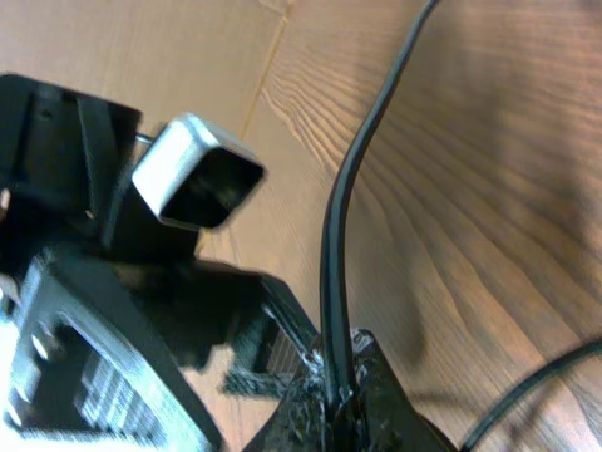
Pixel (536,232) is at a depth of 154 millimetres.
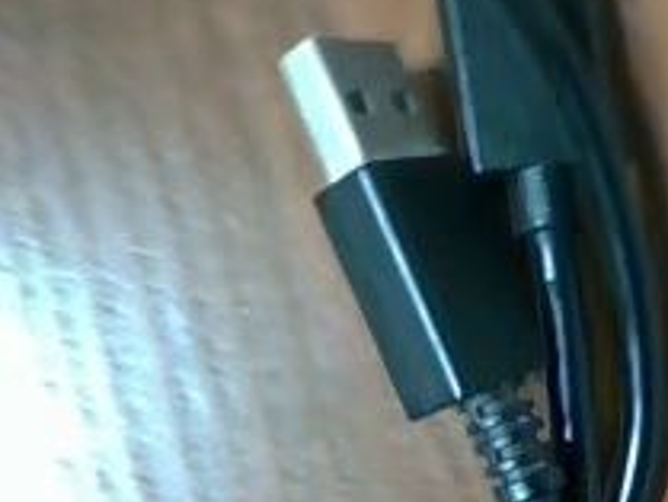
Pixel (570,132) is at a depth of 94 millimetres.
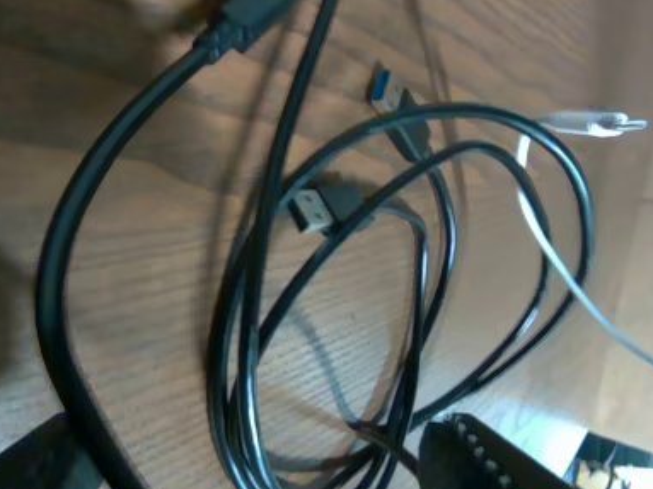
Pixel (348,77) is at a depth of 172 millimetres.
